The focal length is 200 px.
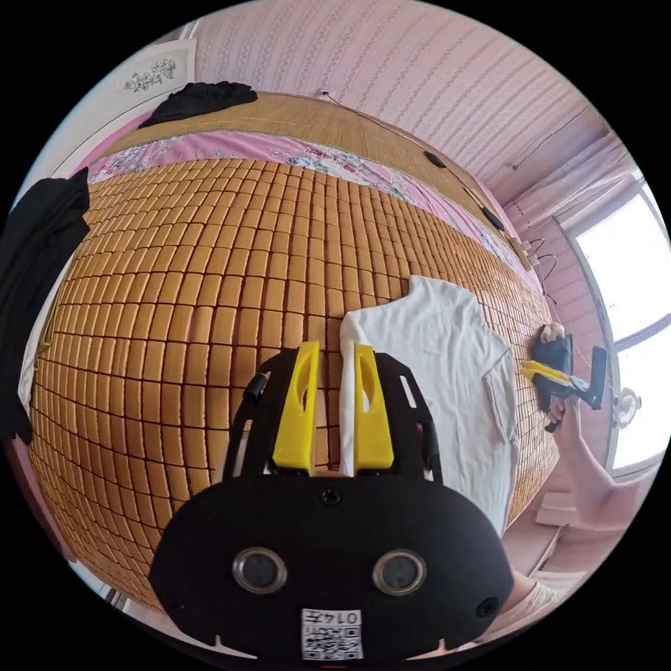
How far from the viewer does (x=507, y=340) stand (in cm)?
41.2

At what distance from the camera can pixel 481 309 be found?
392mm

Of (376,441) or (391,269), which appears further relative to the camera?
(391,269)

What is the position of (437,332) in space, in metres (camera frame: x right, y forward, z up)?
(0.166, 0.304, 0.017)

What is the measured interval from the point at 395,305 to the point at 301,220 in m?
0.195

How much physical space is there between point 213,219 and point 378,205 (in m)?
0.318

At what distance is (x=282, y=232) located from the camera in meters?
0.251

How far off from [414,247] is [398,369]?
13.64 inches

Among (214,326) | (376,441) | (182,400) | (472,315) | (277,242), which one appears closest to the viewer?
(376,441)

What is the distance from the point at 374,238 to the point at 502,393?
0.432m

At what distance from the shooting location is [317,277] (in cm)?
24.9

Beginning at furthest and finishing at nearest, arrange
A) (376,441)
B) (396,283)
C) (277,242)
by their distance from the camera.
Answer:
(396,283) > (277,242) > (376,441)

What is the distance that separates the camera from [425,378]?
0.272 metres

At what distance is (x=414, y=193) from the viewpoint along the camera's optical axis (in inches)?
17.55

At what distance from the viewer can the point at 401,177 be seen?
1.508ft

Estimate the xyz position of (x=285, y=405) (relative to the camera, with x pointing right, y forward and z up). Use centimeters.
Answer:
(-2.2, 7.9, -2.6)

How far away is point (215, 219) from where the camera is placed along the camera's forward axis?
0.217m

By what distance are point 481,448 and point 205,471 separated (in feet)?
1.427

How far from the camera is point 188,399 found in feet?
0.517

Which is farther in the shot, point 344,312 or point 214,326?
point 344,312

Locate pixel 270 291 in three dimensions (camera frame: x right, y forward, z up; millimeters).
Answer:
(-78, 219, 59)

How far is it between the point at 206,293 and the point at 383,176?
20.98 inches

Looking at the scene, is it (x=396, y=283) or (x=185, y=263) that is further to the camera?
(x=396, y=283)
